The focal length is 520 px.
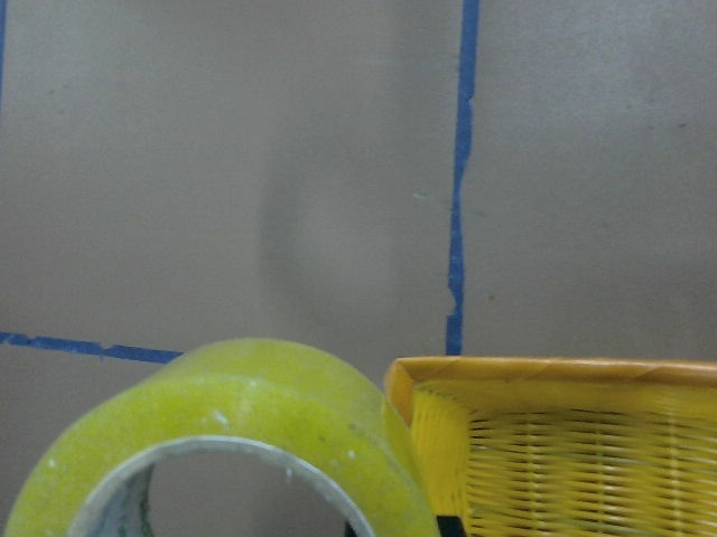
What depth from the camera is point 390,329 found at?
0.326 metres

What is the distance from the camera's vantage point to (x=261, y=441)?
103 millimetres

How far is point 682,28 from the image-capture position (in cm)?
28.1

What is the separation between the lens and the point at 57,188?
0.420m

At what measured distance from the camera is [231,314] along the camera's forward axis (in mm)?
364

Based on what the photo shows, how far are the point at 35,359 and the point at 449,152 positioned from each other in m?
0.366

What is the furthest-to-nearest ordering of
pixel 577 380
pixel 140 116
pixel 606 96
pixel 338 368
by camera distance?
1. pixel 140 116
2. pixel 606 96
3. pixel 577 380
4. pixel 338 368

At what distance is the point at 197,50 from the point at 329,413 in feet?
1.162

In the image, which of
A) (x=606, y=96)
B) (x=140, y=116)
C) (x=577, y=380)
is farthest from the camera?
(x=140, y=116)

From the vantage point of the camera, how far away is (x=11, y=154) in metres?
0.439

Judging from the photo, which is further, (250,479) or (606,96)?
(250,479)

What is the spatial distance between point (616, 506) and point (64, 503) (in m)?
0.271

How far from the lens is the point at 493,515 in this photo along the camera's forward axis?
0.293 m

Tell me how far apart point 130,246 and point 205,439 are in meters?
0.330

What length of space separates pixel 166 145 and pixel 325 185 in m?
0.134

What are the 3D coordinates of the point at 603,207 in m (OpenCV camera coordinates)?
(0.136, -0.033, 0.290)

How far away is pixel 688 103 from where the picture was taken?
279mm

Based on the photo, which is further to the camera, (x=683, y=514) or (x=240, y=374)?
(x=683, y=514)

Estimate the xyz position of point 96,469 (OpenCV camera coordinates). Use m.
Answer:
(-0.052, 0.040, 0.102)

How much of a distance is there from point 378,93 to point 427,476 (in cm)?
23.2

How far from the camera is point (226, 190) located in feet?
1.211

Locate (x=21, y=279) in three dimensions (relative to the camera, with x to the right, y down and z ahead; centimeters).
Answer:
(-28.1, 1.0, 42.9)

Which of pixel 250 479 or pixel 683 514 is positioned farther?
pixel 250 479
